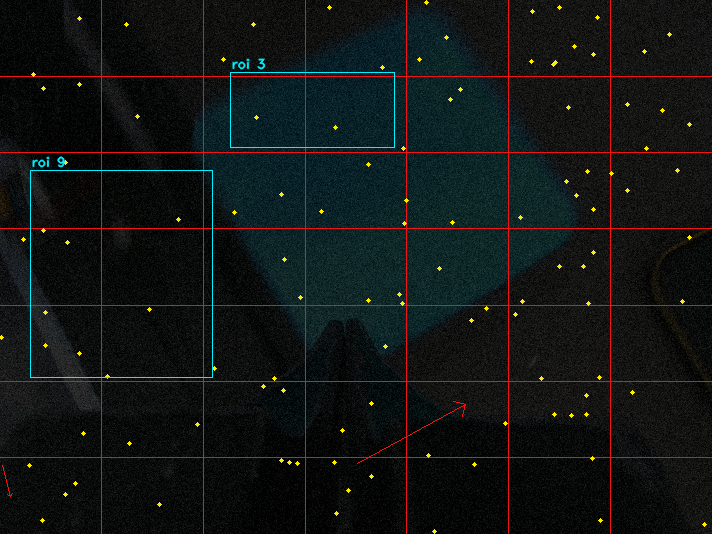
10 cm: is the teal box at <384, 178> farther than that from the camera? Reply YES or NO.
YES.
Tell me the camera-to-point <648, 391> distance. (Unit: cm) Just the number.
31.4
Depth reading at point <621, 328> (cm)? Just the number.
32.1
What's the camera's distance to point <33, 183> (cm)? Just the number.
32.1
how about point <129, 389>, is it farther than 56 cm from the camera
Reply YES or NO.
NO.
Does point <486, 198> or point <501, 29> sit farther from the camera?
point <501, 29>
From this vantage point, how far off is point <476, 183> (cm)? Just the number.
26.8
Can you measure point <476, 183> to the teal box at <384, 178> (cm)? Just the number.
5.7
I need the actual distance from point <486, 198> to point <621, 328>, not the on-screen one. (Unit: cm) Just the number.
15.6
